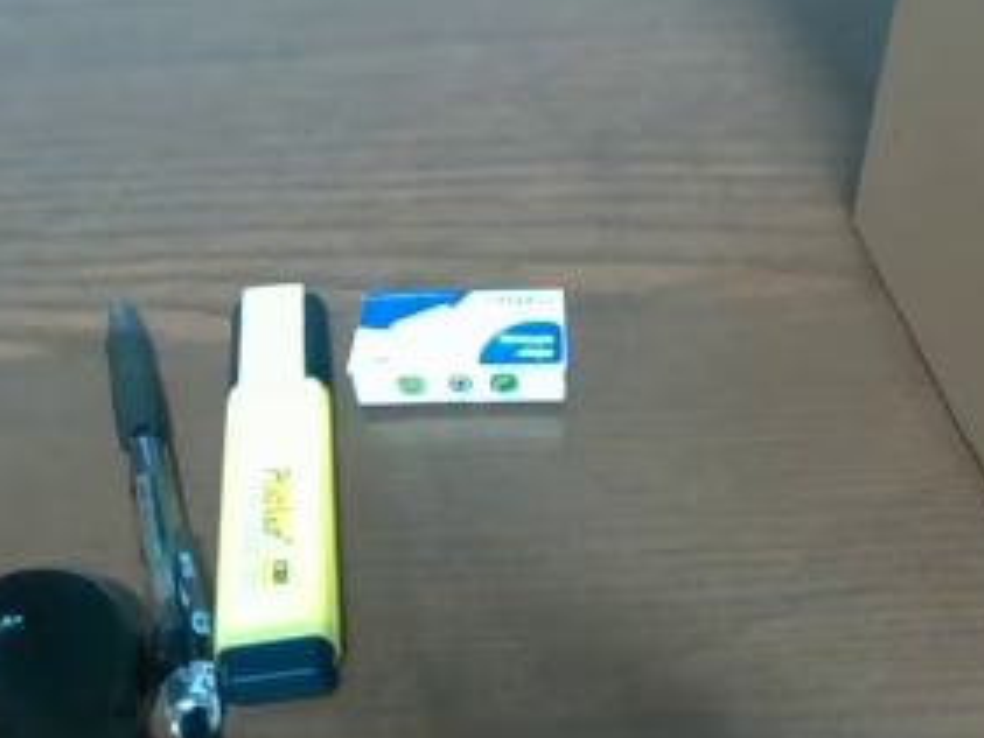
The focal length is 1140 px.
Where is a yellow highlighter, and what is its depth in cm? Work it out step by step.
Location: (274, 508)
Edge pixels: (223, 496), (335, 492)
Apparent span = sqrt((335 - 223)**2 + (496 - 492)**2) = 112 px
Real span ~ 2.5 cm
Depth = focal length * real span / apparent span = 1140 * 2.5 / 112 = 25.4 cm
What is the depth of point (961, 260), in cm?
26.4
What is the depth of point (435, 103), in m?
0.372
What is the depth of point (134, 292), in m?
0.318
